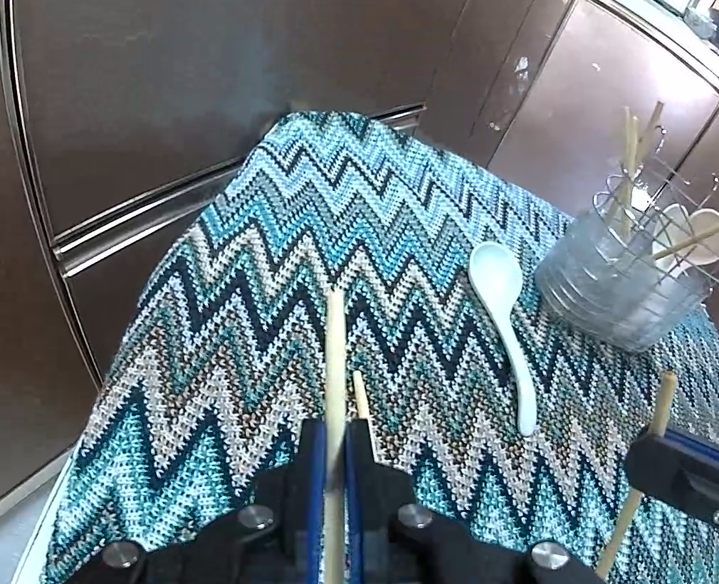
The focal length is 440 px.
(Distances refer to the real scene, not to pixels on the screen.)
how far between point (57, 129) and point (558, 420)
The direct distance between point (57, 129) and point (558, 420) works out to 39.9 cm.

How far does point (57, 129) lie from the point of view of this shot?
In this image, the depth of point (57, 129) is roughly 22.9 cm.

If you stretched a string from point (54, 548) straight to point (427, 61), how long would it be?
Between point (54, 548) and point (427, 61), the distance is 66.2 cm.

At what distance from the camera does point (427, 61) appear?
The distance from the camera to point (427, 61) is 56.4 cm.

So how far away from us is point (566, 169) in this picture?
The estimated depth of point (566, 169) from the camera is 110.3 cm.

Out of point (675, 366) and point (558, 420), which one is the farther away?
Of point (675, 366) and point (558, 420), the more distant from the viewpoint is point (675, 366).

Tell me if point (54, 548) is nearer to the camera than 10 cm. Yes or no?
no

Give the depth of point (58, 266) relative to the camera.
The picture puts point (58, 266) at a depth of 30.2 cm.

